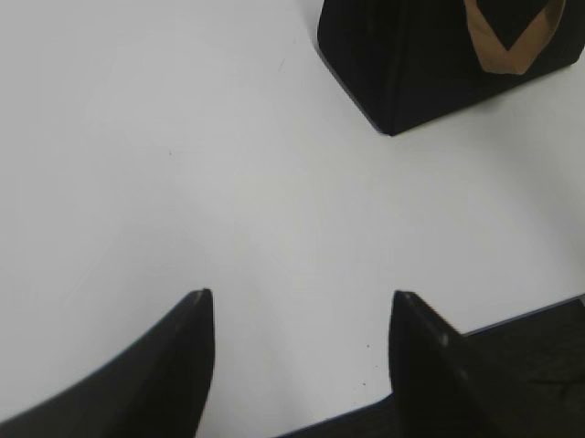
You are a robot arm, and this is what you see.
| the bag @ (415, 61) left or right of hand | right |
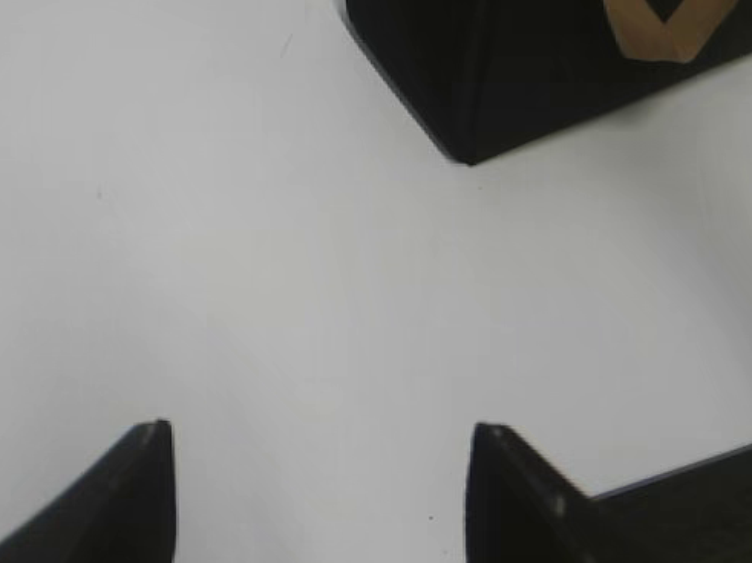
| the bag @ (510, 39) left or right of hand | right |
